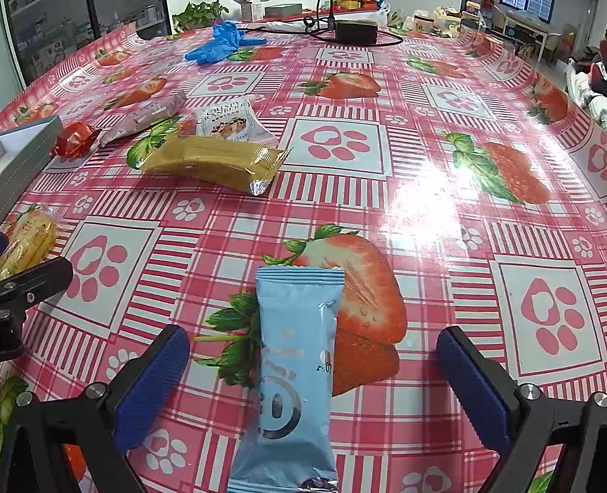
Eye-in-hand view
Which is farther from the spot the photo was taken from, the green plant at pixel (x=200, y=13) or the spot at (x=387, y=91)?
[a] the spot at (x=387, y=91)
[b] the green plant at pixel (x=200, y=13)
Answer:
b
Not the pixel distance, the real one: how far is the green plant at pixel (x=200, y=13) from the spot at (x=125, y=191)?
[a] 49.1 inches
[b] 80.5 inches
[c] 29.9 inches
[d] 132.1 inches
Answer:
b
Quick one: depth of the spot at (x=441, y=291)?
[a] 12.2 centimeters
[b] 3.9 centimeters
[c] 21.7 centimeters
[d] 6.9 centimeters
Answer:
a
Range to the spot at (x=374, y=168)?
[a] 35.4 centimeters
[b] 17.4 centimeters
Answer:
b
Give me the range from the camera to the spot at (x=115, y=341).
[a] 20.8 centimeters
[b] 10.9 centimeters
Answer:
b
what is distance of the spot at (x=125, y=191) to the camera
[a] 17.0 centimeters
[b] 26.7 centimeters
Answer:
a
